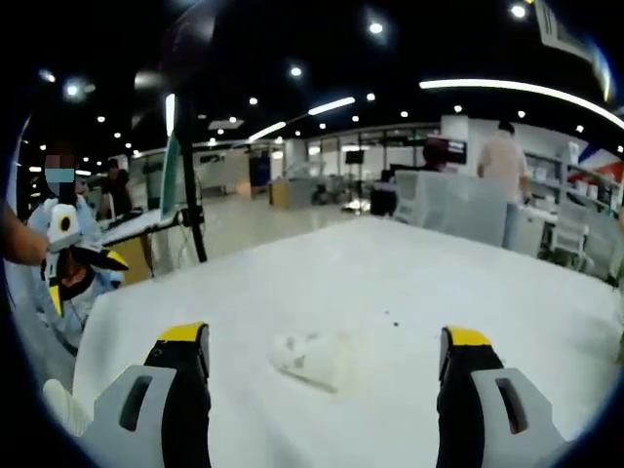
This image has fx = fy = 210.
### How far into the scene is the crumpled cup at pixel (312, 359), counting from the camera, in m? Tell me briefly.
0.19m.

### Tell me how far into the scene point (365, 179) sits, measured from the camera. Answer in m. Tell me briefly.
About 5.46m from the camera.

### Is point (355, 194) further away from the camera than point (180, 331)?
yes

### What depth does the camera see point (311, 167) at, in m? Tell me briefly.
The depth is 5.52m.

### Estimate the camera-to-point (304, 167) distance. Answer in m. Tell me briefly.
Maybe 5.52m.

